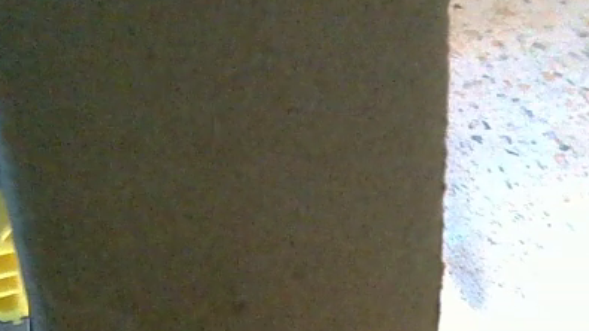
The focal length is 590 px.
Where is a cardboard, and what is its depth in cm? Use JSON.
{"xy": [216, 151], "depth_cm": 5.2}
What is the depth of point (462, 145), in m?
0.177
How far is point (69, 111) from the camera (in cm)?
4.6
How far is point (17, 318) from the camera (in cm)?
26.4
